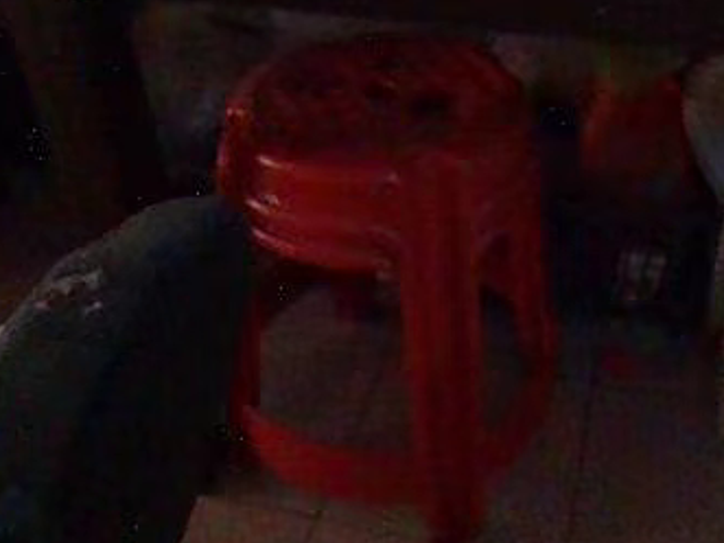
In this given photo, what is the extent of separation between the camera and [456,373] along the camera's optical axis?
80.1 cm

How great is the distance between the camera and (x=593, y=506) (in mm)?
945

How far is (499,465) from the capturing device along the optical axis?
0.909 m

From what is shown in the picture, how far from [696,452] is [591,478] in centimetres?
13.0

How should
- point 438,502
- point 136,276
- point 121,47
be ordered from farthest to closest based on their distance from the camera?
point 438,502 > point 121,47 > point 136,276

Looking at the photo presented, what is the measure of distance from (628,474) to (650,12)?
61.5cm

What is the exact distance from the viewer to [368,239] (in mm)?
727

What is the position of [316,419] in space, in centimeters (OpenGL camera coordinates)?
(-4.8, -16.2, -102.1)

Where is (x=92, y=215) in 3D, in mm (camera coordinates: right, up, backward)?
(-218, 47, -761)

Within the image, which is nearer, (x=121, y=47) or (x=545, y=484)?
(x=121, y=47)

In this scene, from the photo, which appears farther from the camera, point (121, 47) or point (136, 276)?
point (121, 47)

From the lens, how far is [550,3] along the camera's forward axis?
1.689ft

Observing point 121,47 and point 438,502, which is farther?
point 438,502

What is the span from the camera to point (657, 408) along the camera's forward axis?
103.4 cm

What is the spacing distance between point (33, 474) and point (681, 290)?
109.7cm

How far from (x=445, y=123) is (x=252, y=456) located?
45.7 centimetres

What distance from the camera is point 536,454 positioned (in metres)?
0.997

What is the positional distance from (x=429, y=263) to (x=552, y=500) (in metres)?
0.364

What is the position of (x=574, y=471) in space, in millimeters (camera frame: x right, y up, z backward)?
(234, -220, -977)

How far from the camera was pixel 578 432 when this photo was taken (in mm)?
1016

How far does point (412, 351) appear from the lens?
79.2 cm

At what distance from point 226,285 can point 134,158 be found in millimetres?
672

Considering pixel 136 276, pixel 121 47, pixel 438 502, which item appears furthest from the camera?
pixel 438 502
